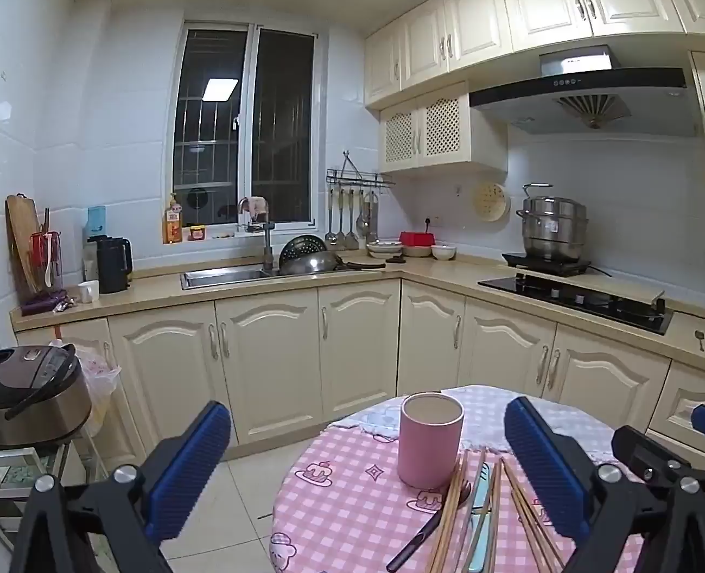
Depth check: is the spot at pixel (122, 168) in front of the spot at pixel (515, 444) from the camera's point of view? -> Nope
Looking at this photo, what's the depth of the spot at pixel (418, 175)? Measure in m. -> 2.03m
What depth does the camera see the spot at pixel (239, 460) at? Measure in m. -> 1.31m
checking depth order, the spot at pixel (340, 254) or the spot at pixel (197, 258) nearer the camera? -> The spot at pixel (197, 258)
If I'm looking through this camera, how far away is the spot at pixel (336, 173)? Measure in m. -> 1.94m
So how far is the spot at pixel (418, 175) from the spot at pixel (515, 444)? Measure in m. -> 2.11m
